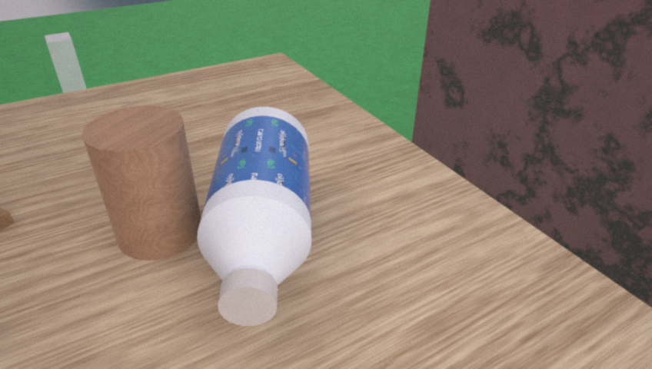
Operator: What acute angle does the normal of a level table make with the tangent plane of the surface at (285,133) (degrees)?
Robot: 59
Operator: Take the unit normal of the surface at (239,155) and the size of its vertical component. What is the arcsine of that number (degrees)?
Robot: 71
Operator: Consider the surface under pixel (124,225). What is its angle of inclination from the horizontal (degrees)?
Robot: 90
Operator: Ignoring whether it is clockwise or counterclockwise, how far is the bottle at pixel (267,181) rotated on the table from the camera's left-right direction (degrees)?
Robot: 87
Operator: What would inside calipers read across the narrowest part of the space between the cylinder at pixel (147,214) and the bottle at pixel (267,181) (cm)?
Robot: 1.1
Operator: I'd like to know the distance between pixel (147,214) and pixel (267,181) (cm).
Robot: 8.2
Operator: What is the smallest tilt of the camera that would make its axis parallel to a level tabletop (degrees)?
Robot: 35
